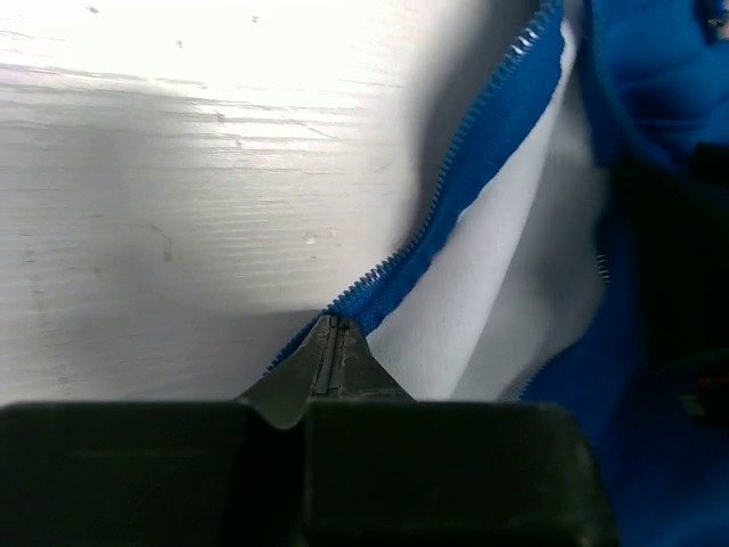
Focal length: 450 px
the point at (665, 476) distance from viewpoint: 16.8 centimeters
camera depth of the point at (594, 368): 19.2 centimeters
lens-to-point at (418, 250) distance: 15.0 centimeters
